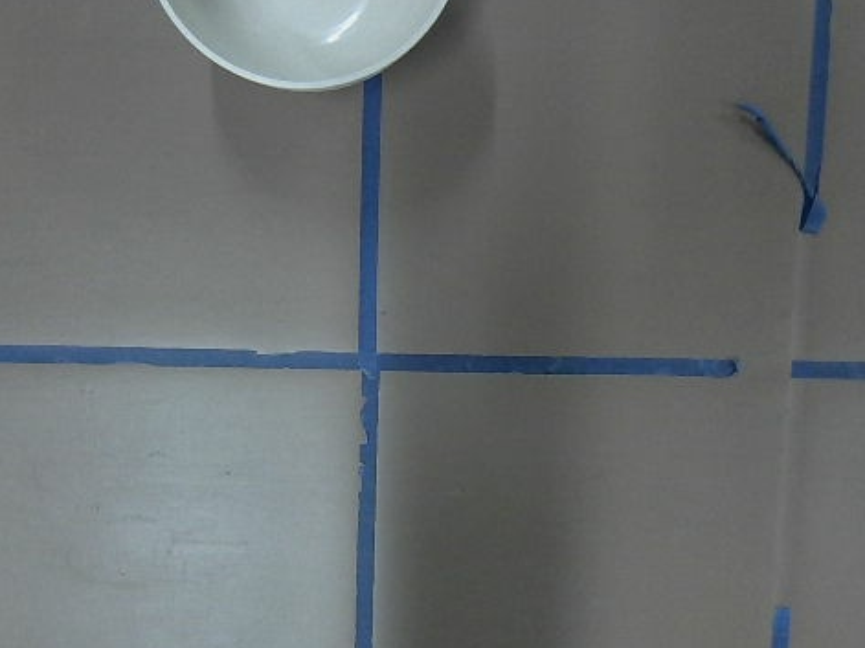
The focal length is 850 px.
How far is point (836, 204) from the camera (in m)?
0.474
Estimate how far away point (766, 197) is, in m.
0.473
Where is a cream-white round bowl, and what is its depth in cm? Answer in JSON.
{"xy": [296, 11], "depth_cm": 45.7}
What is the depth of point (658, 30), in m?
0.466
